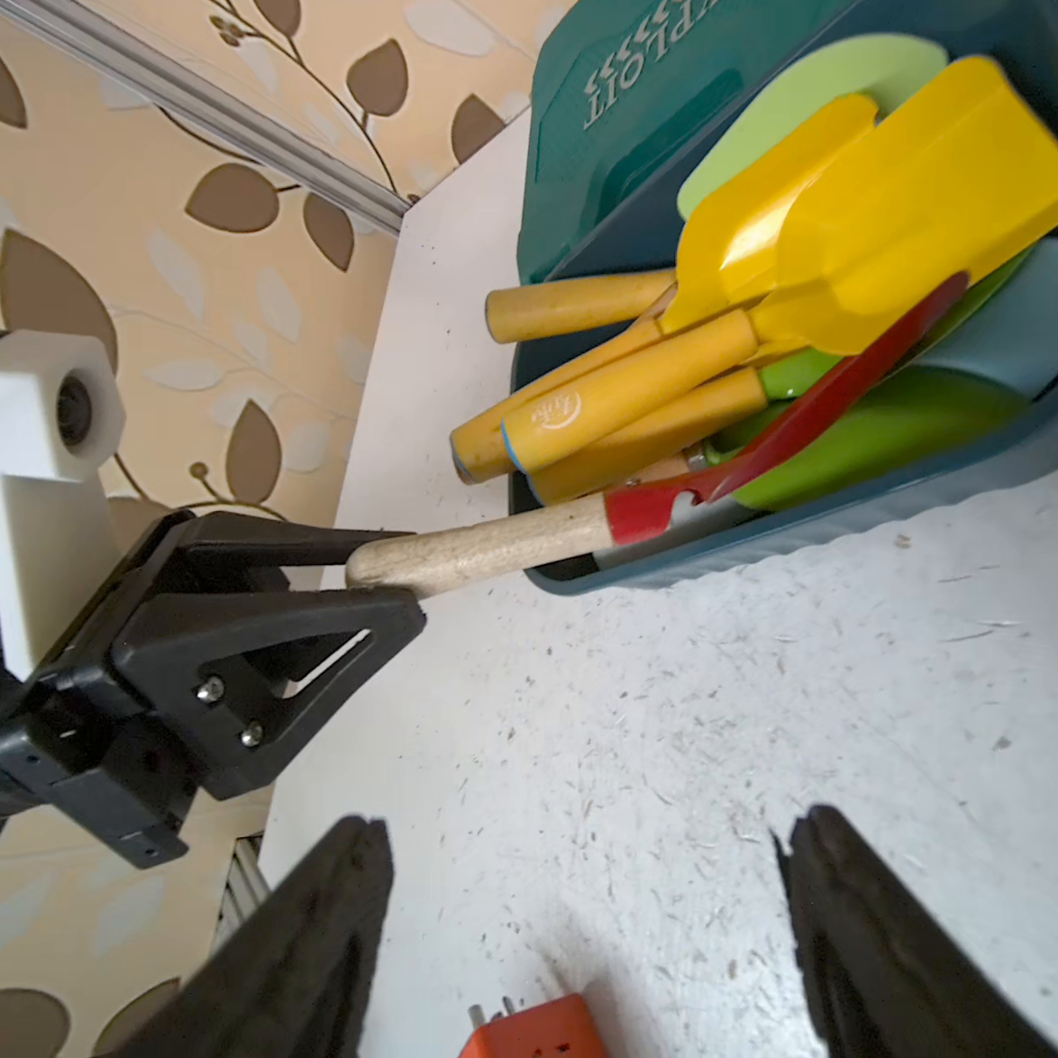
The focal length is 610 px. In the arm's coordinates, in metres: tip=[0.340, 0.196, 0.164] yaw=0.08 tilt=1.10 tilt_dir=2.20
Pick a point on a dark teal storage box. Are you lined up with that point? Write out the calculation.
Dark teal storage box: at (1007, 16)
Spot straight below the gripper: (924, 817)
Error right in the picture ≈ 0.085 m
Error up in the picture ≈ 0.205 m
Picture right, in the arm's axes = (cos(yaw), sin(yaw)) = (cos(0.08), sin(0.08)) = (0.997, 0.080)
Picture up, in the arm's axes = (-sin(yaw), cos(yaw)) = (-0.080, 0.997)
Move = error right · picture right + error up · picture up = 0.085 · (0.997, 0.080) + 0.205 · (-0.080, 0.997) = (0.068, 0.211) m
Goal = tip + move = (0.340, 0.196) + (0.068, 0.211) = (0.408, 0.407) m
Distance to move = √(0.068² + 0.211²) = 0.222 m
Lined up (within 0.02 m)? 0.222 ≥ 0.02, so no
